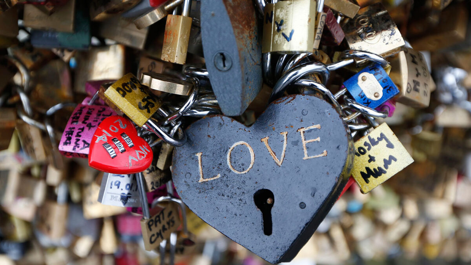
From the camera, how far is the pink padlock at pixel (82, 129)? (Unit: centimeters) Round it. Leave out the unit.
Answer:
32
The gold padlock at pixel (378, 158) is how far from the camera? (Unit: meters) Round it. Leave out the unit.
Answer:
0.30
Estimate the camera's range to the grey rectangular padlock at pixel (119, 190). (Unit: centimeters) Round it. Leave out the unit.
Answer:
34
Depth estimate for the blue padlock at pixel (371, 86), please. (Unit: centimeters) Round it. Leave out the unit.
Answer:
30
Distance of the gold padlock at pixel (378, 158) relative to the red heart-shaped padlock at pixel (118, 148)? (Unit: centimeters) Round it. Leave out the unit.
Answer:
18
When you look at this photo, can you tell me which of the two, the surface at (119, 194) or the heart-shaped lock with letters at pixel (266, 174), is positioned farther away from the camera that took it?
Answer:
surface at (119, 194)
